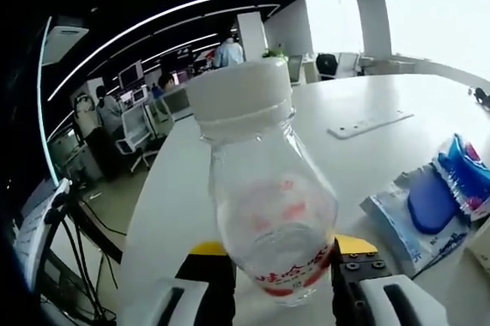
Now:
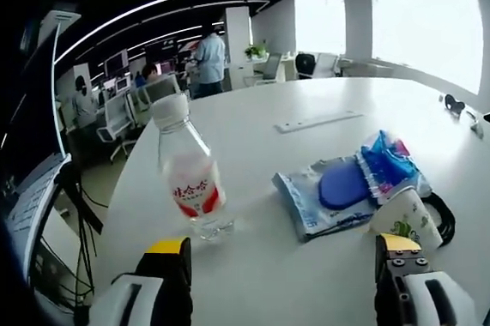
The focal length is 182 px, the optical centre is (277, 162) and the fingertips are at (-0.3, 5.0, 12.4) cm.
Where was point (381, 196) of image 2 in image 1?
[473, 212]
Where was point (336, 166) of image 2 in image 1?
[419, 178]
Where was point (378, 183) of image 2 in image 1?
[465, 196]
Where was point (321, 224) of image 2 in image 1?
[425, 256]
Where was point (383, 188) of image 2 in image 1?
[472, 202]
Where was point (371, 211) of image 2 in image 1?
[463, 230]
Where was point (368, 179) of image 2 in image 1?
[454, 193]
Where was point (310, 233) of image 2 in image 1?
[418, 270]
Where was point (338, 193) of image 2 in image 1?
[432, 213]
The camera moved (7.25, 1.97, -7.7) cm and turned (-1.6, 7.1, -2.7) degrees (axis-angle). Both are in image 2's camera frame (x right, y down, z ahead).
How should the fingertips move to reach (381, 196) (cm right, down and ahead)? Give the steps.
Match in image 1: (473, 212)
Lens distortion: too large to triangulate
Estimated depth ≈ 22.6 cm
Right of the camera ≈ 14.9 cm
Down from the camera ≈ 4.8 cm
From the fingertips = (right, down, depth) - fingertips = (14.9, 4.8, 22.6) - (-0.3, 5.0, 12.4) = (15.2, -0.2, 10.2) cm
Between the fingers? no
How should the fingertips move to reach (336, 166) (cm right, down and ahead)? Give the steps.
Match in image 1: (419, 178)
Lens distortion: too large to triangulate
Estimated depth ≈ 30.1 cm
Right of the camera ≈ 10.3 cm
Down from the camera ≈ 0.6 cm
From the fingertips = (right, down, depth) - fingertips = (10.3, 0.6, 30.1) - (-0.3, 5.0, 12.4) = (10.6, -4.4, 17.7) cm
Between the fingers? no
